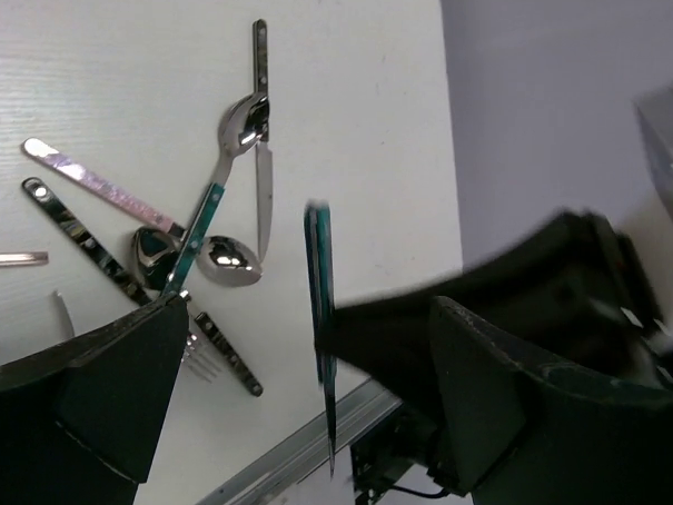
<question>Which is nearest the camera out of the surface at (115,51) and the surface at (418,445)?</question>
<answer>the surface at (115,51)</answer>
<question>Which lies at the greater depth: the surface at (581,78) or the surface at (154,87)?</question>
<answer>the surface at (581,78)</answer>
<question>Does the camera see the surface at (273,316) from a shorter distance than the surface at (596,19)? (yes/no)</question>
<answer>yes</answer>
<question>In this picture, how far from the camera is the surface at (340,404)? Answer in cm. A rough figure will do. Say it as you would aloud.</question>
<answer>fifty-five centimetres</answer>
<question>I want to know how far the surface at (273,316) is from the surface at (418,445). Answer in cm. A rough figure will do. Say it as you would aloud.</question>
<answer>thirty centimetres</answer>
